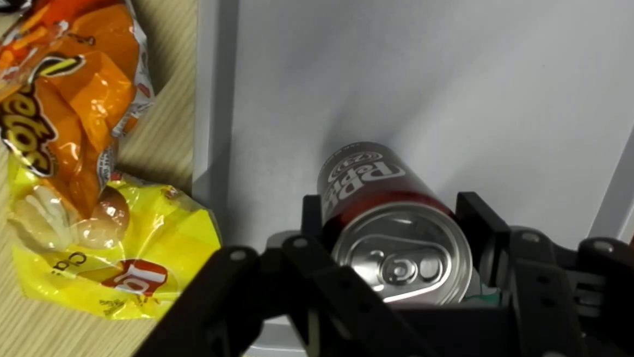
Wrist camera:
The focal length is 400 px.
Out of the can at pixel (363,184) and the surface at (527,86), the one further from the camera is the surface at (527,86).
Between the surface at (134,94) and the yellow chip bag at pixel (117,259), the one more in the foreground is the surface at (134,94).
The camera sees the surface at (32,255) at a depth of 23cm.
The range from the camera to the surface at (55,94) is 20cm.
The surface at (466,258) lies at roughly 14cm from the camera.
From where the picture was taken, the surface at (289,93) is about 25cm away.
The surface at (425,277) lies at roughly 14cm from the camera.
